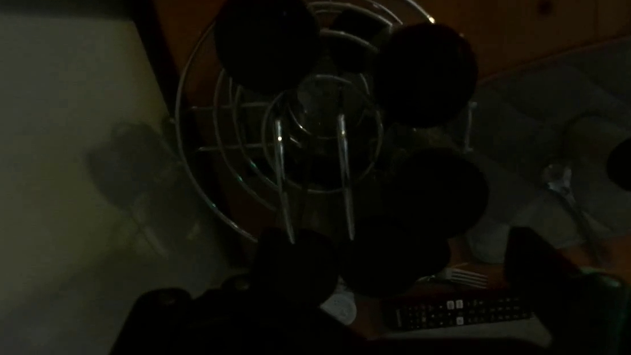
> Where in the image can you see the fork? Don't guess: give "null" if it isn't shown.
(458, 277)
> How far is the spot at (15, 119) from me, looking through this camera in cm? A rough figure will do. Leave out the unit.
25
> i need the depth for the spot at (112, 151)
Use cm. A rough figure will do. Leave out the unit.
34
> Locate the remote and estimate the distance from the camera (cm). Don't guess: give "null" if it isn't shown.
(458, 314), 47 centimetres
